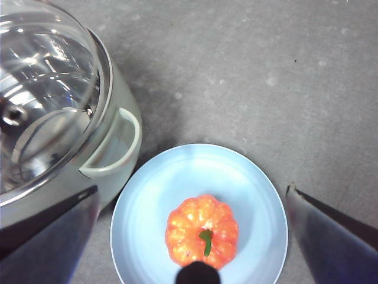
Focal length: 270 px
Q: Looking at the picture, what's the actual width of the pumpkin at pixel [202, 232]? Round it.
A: 7 cm
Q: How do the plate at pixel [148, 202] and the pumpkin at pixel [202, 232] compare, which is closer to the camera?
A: the pumpkin
